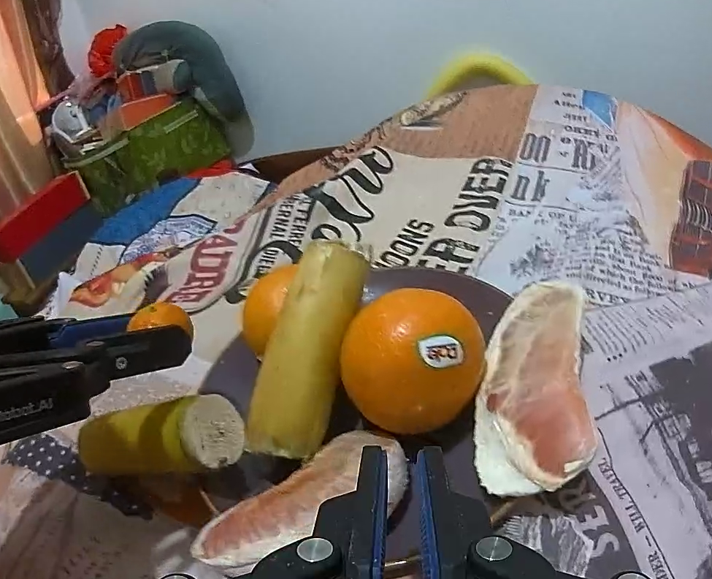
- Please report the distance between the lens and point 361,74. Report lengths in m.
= 1.416
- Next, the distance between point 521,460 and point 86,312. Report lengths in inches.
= 17.0
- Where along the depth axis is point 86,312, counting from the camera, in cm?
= 41.1
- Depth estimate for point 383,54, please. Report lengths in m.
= 1.345
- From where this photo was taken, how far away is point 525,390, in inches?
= 7.0
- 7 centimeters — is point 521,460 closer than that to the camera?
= No.
